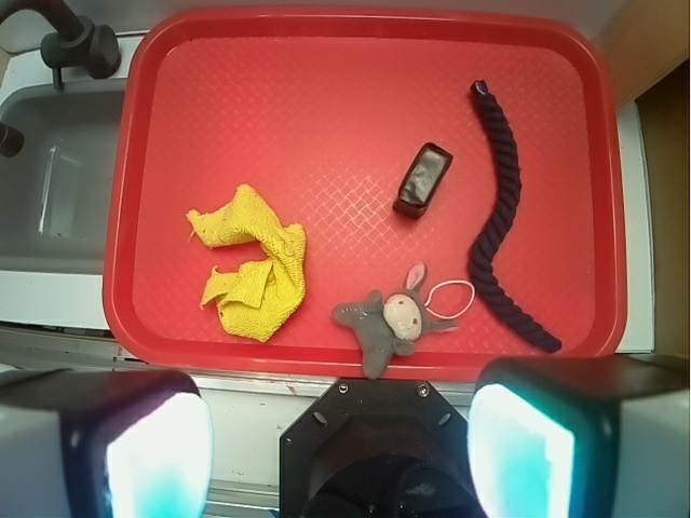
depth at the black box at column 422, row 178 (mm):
265
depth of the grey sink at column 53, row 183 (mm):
323
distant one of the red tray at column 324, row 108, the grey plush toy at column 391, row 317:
red tray
